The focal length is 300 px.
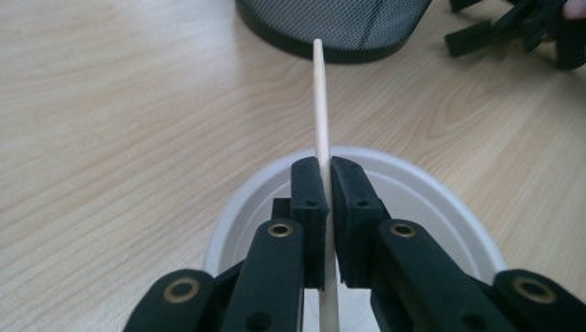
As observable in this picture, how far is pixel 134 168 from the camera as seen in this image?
18.7 centimetres

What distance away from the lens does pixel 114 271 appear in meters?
0.154

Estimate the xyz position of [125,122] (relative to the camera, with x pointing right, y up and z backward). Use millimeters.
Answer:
(-115, 30, -204)

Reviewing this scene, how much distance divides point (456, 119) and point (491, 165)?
0.048 m

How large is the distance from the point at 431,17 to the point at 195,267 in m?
0.361

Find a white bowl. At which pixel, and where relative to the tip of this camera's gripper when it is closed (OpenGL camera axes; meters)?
(442, 208), offset (0.068, -0.014, -0.041)

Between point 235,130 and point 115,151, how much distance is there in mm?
78

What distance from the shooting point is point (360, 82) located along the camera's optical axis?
26.3 cm

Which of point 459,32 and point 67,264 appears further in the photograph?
point 459,32

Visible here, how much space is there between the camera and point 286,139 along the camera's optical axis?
21.7 centimetres

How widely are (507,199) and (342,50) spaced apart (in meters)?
0.174

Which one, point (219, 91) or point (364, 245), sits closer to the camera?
point (364, 245)

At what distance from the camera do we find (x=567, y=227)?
21.1 centimetres

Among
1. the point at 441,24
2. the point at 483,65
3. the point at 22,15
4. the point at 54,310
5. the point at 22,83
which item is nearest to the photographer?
the point at 54,310

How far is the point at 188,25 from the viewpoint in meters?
0.272

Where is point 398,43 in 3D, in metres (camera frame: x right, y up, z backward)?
(0.098, 0.114, -0.278)

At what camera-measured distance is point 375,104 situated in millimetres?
250

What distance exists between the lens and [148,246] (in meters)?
0.163

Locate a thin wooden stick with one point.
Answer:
(319, 104)
